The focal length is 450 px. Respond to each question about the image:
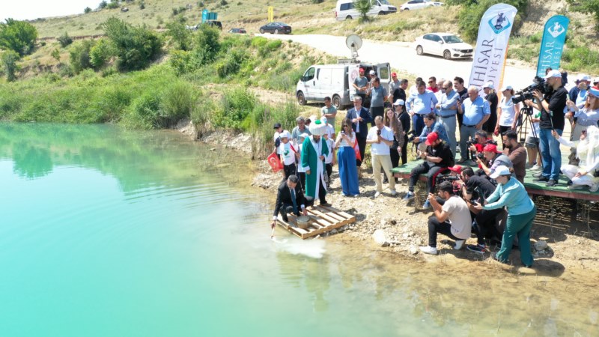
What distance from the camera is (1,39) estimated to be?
202 ft

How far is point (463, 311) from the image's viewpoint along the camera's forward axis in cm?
623

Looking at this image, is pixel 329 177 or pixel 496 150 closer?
pixel 496 150

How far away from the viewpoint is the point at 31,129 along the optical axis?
27.0 meters

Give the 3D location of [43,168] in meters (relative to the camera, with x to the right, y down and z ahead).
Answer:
(-9.65, -0.01, 17.02)

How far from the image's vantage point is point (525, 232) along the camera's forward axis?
271 inches

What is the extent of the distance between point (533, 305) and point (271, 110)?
457 inches

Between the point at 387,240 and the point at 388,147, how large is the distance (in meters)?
2.20

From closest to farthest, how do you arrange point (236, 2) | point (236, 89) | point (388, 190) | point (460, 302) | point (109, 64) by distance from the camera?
1. point (460, 302)
2. point (388, 190)
3. point (236, 89)
4. point (109, 64)
5. point (236, 2)

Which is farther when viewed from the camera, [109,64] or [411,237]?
[109,64]

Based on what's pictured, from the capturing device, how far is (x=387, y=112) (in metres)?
9.74

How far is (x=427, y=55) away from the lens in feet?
84.2

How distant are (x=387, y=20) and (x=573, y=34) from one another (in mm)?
14041

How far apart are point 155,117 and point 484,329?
2089 cm

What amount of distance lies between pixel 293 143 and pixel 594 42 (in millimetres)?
21176

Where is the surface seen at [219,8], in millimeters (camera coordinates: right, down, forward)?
(-12813, -25687, 72438)

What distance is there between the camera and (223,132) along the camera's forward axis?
19375mm

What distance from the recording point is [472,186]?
24.4 feet

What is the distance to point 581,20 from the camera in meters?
25.7

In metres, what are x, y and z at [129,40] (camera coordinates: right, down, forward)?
(-14.75, -11.17, 39.22)

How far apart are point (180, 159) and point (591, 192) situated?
43.0ft

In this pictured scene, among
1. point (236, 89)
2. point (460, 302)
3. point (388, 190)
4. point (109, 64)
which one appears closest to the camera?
point (460, 302)

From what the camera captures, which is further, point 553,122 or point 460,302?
point 553,122
